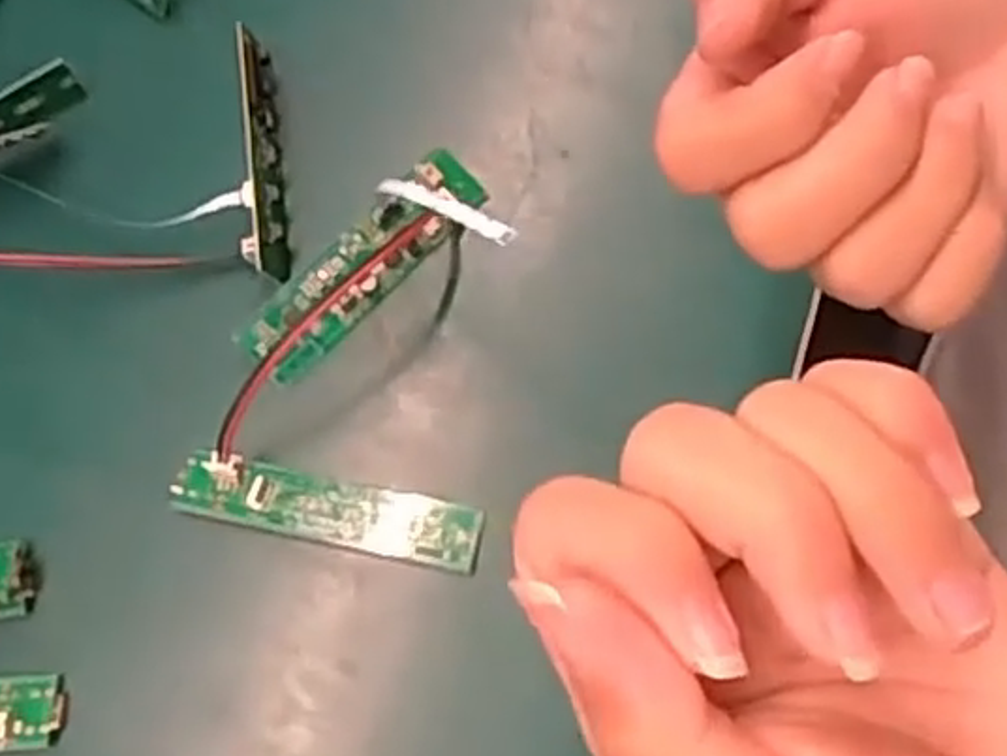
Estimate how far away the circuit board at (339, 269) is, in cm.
34.8
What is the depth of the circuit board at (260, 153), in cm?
35.7
